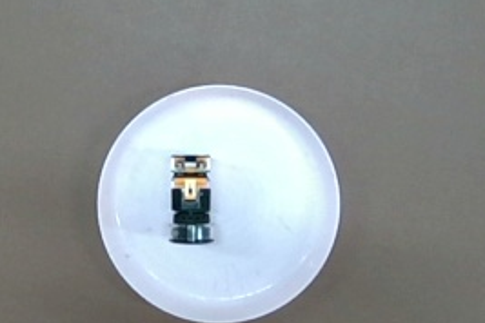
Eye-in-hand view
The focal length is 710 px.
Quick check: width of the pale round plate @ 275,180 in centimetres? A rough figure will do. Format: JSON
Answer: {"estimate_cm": 19}
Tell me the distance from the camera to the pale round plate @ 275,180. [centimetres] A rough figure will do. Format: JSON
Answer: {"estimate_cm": 55}
